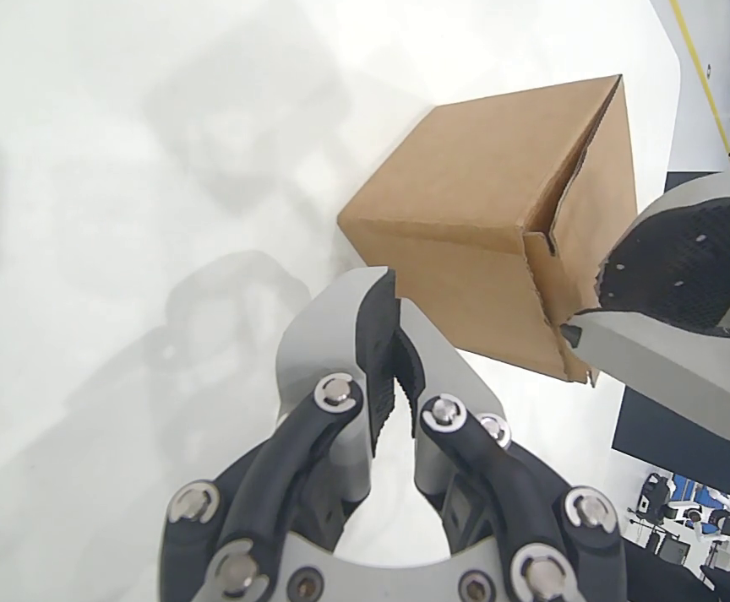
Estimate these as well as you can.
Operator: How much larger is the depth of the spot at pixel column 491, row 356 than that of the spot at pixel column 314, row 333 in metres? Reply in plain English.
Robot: The distance from the camera to the spot at pixel column 491, row 356 exceeds that to the spot at pixel column 314, row 333 by 0.073 metres.
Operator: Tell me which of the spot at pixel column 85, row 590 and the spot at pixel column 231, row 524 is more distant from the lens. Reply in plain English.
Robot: For the spot at pixel column 85, row 590 versus the spot at pixel column 231, row 524, the deeper object is the spot at pixel column 85, row 590.
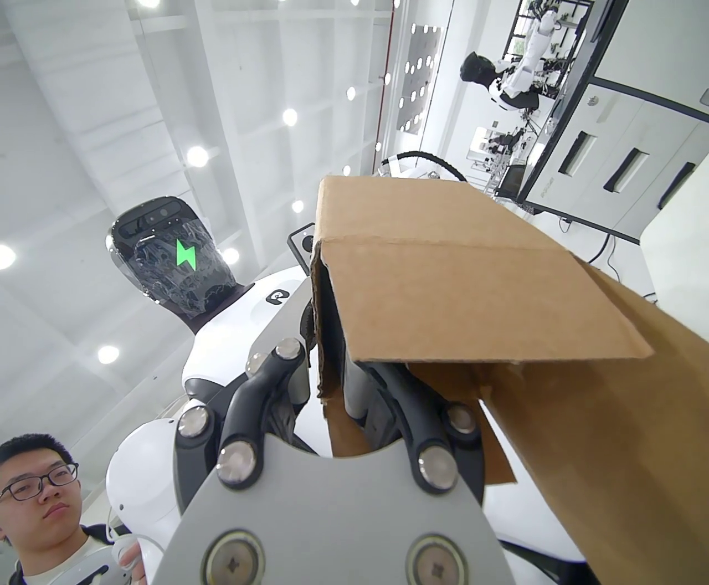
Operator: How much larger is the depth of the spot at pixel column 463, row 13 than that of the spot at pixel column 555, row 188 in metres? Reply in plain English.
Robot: The distance from the camera to the spot at pixel column 463, row 13 exceeds that to the spot at pixel column 555, row 188 by 4.310 metres.
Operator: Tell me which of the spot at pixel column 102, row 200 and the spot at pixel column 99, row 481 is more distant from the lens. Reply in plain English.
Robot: For the spot at pixel column 102, row 200 versus the spot at pixel column 99, row 481, the deeper object is the spot at pixel column 99, row 481.
